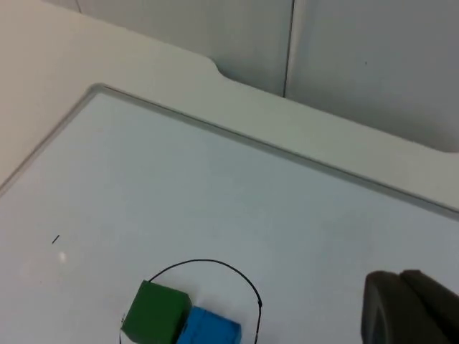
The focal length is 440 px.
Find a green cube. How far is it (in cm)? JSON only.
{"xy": [160, 308], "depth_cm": 41.5}
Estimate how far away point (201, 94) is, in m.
0.645
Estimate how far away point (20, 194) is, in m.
0.556
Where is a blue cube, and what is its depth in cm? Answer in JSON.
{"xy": [206, 327], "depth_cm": 40.3}
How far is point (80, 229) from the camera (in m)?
0.524
